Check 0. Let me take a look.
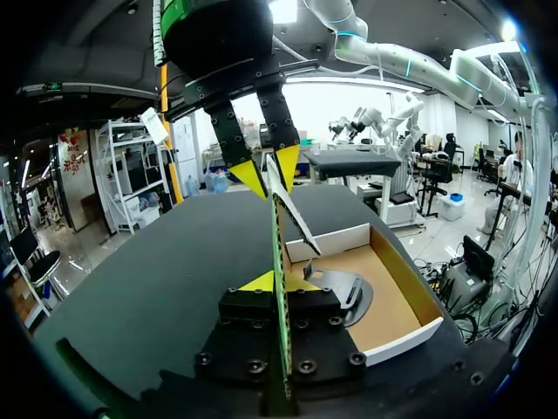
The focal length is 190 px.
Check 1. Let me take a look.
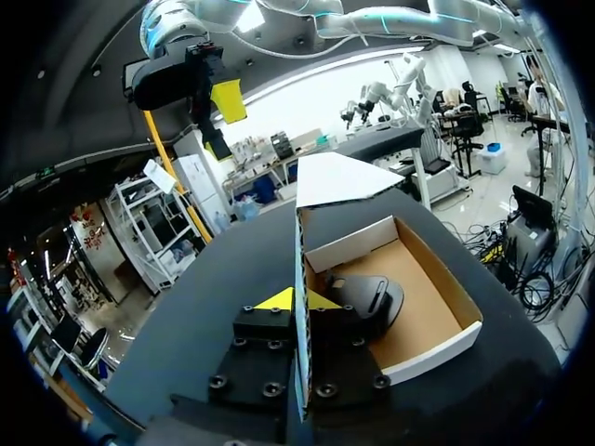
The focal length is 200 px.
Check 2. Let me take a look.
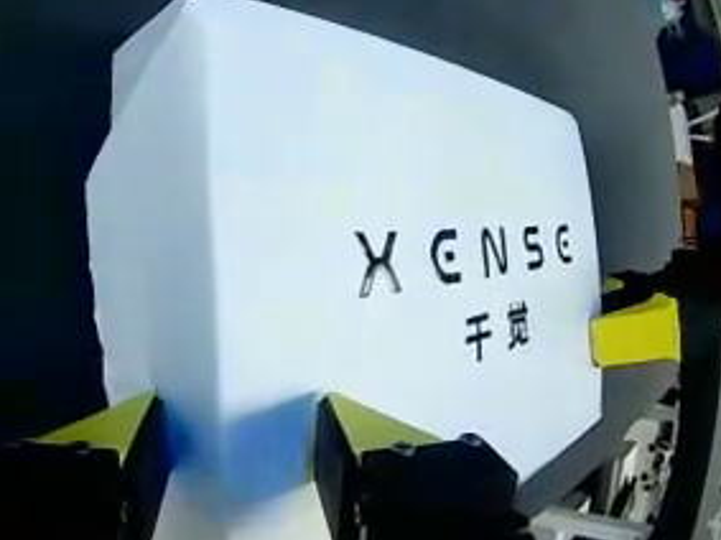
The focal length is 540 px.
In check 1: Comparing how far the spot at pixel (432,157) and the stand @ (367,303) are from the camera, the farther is the spot at pixel (432,157).
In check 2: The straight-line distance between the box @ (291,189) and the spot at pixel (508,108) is 4.3 inches.
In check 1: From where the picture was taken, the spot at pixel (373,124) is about 147.8 inches away.
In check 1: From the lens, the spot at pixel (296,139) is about 176.5 inches away.
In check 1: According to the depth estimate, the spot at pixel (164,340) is 10.1 inches from the camera.
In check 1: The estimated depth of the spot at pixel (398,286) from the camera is 6.9 inches.
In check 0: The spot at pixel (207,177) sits 157.2 inches from the camera.
